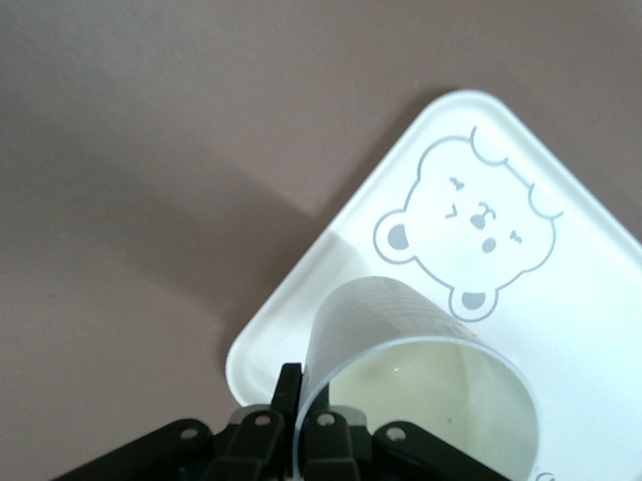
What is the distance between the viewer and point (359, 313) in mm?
155

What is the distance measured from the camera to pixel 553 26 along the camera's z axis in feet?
0.75

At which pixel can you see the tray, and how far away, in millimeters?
(601,304), 261 millimeters

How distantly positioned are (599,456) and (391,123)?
10.65 inches

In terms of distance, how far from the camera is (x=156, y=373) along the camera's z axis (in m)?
0.24

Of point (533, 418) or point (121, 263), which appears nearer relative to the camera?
point (533, 418)

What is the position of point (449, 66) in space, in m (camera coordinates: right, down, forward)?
(0.070, -0.094, 0.227)

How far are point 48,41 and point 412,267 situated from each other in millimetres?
219

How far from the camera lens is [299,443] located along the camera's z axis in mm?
122

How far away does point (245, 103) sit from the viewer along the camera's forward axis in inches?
8.67

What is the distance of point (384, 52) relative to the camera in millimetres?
222

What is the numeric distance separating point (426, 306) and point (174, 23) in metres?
0.18

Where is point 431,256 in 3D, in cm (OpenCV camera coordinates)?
(6.4, 0.9, 24.2)

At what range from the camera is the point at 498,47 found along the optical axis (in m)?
0.23

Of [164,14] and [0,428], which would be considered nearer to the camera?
[164,14]

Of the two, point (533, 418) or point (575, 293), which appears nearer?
point (533, 418)

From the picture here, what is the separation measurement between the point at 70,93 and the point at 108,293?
105 millimetres

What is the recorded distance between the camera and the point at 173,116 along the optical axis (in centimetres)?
21.8
